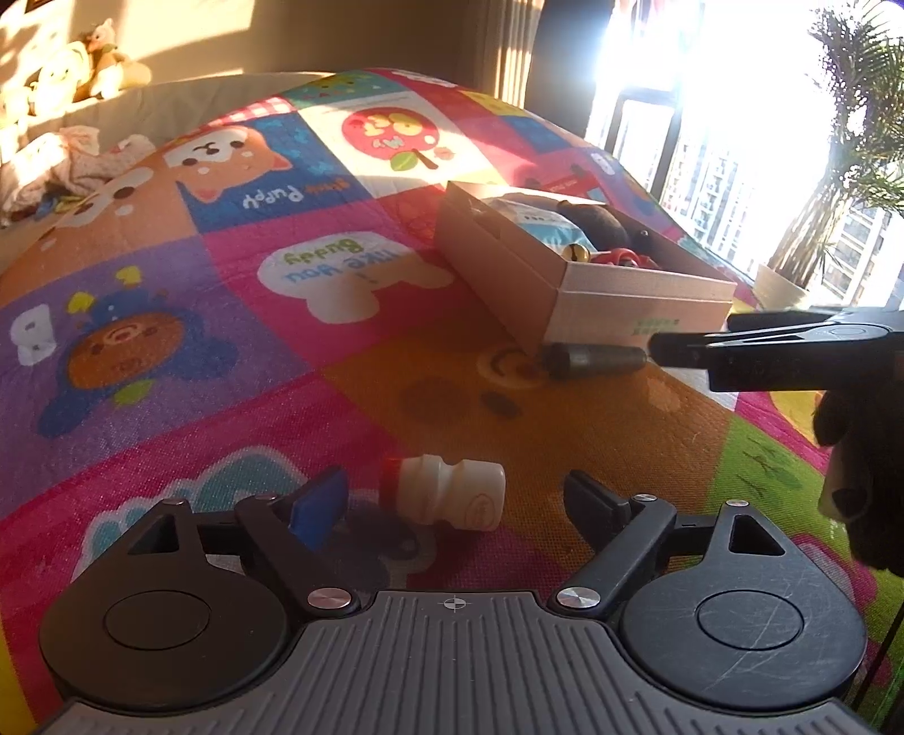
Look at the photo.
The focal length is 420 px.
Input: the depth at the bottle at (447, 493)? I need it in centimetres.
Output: 14.1 cm
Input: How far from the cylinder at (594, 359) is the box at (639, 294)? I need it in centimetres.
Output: 5.6 cm
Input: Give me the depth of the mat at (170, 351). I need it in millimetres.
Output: 204 mm
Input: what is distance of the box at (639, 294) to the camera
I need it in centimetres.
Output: 25.2 cm
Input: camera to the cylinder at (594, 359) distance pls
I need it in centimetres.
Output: 24.4 cm
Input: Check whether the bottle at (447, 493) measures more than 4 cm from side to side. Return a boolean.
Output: False
